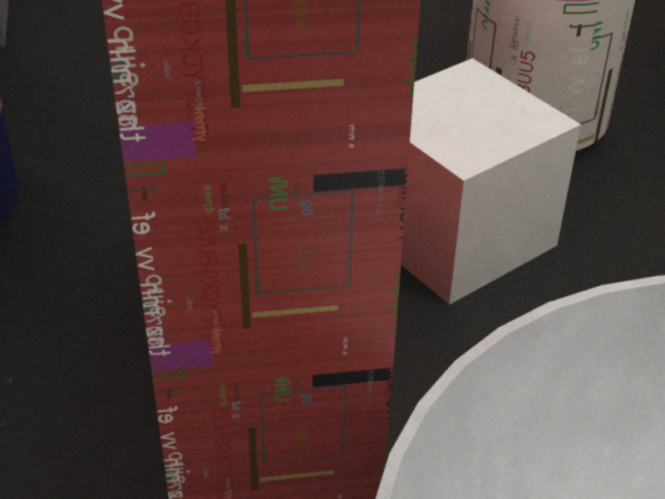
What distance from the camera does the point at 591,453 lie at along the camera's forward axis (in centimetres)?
30.9

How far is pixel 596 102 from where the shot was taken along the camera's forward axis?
0.459 metres

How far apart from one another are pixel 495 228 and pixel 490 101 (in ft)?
0.158

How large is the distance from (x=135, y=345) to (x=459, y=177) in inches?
5.07

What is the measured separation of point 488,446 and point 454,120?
14.5cm

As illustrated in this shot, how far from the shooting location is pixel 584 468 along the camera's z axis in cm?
30.9

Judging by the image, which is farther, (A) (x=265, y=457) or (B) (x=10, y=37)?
(B) (x=10, y=37)

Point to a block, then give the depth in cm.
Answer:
(482,179), 37.4 cm

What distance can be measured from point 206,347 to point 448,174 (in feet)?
0.499

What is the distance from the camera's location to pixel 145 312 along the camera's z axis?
0.236 m

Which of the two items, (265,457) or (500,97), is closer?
(265,457)

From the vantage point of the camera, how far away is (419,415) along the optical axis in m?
0.258

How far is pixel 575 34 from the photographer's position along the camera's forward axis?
0.431 meters

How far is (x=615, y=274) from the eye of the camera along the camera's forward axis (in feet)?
1.373

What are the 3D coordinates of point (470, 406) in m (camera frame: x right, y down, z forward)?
(0.036, 0.040, 0.280)

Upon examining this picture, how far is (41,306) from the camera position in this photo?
0.400 meters

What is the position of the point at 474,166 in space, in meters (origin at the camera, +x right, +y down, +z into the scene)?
(0.049, -0.028, 0.373)

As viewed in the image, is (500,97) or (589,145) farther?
(589,145)
